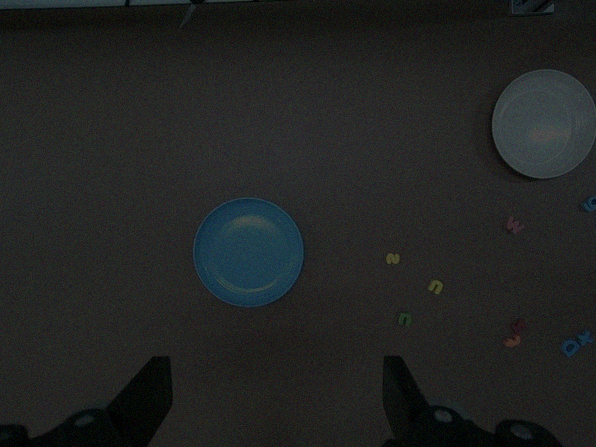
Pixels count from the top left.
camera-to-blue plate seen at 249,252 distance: 0.666m.
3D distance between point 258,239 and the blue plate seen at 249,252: 0.030m.
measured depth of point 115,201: 0.659m.
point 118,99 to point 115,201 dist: 0.186m.
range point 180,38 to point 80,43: 0.178m.
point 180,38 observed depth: 0.649m.
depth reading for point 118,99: 0.650m.
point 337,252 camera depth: 0.677m.
